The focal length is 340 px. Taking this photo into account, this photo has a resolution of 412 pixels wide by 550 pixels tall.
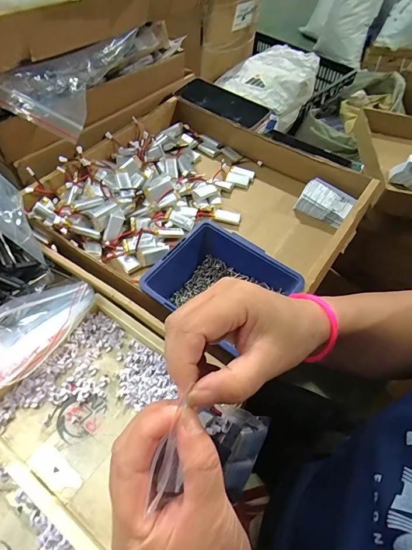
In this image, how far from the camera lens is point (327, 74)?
167.2 cm

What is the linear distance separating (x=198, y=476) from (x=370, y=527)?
133 mm

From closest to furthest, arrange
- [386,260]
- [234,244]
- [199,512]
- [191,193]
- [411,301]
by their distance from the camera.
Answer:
[199,512], [411,301], [234,244], [191,193], [386,260]

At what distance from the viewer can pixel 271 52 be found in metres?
1.24

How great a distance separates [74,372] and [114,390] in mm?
46

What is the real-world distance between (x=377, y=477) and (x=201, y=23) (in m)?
1.36

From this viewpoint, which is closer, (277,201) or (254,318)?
(254,318)

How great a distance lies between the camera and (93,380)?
34.3 centimetres

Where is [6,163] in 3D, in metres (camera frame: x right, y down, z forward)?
(-0.276, -0.155, 0.468)

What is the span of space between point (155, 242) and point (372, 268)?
67.0cm

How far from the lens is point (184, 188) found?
498mm

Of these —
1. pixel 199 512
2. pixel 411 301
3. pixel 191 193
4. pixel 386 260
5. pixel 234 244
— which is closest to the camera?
pixel 199 512

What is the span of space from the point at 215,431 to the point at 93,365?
0.631ft

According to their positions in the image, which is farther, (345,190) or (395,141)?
(395,141)

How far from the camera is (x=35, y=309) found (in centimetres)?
37.6

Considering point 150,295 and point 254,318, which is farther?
point 150,295

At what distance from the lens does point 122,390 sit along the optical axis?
0.34 m

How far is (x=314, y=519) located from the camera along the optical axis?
13.52 inches

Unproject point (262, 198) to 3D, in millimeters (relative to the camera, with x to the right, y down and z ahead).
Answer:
(89, -121, 532)

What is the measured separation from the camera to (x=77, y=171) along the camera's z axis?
0.48 meters

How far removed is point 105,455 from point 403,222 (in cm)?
74.8

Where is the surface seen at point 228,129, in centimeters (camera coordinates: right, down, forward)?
(3.8, -24.6, 57.1)

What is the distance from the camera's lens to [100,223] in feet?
1.45
